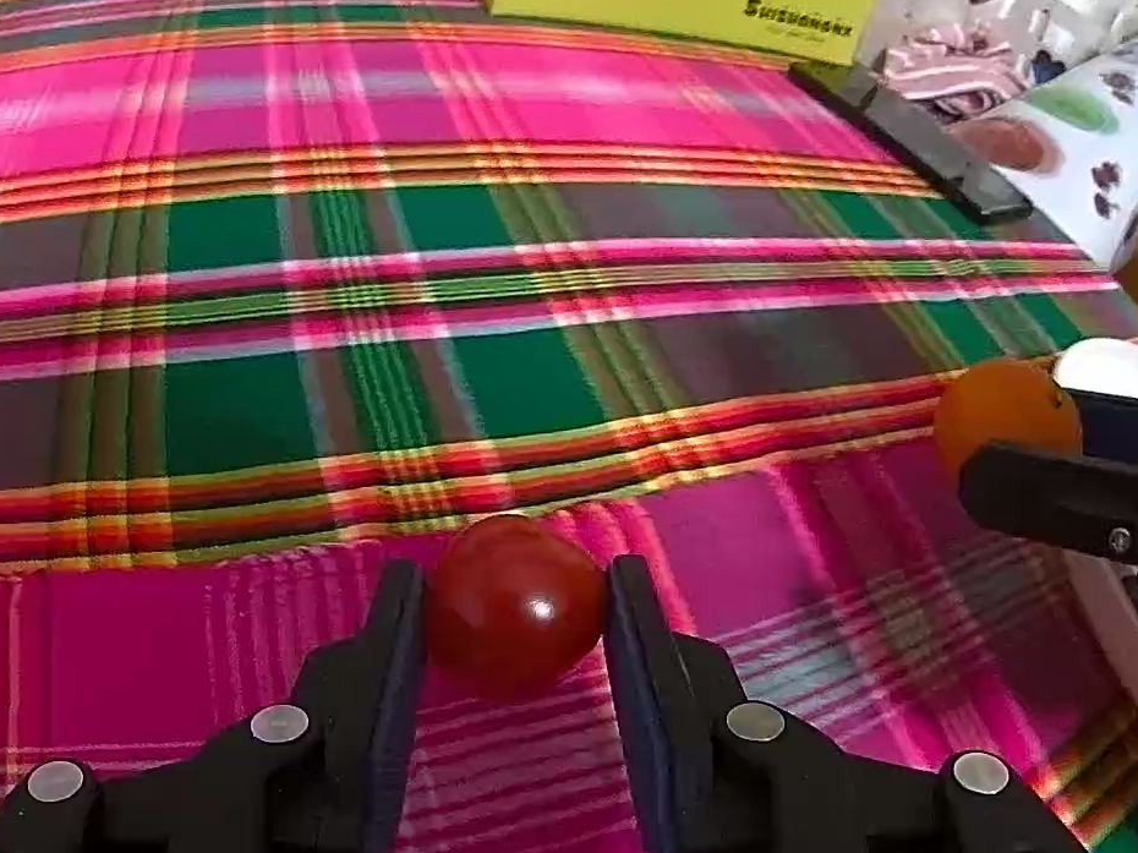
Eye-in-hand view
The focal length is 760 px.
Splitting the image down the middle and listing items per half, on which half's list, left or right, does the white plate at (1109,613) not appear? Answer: Left.
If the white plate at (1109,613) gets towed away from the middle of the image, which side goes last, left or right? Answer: Left.
